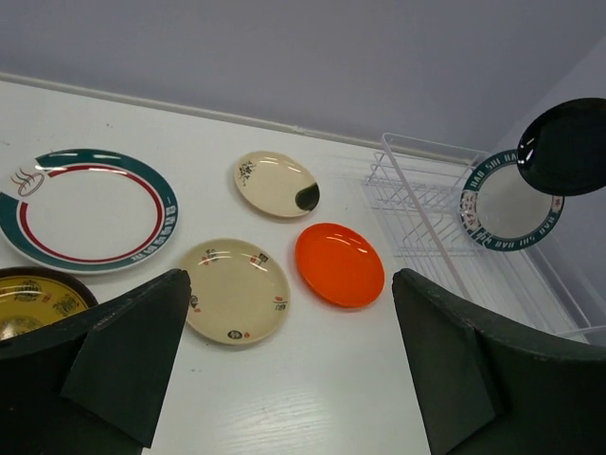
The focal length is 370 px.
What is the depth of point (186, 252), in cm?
48.6
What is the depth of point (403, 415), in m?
0.467
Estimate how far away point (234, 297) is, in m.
0.473
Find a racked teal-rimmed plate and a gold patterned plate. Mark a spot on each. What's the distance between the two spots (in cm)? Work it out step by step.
Racked teal-rimmed plate: pixel (507, 203), depth ≈ 72.2 cm
Gold patterned plate: pixel (27, 303), depth ≈ 37.1 cm
Gap in the image plane ≈ 68.9 cm
Depth gap = 72.2 - 37.1 = 35.1 cm
Distance = √(gap in the image plane² + depth gap²) = √(68.9² + 35.1²) = 77.3 cm
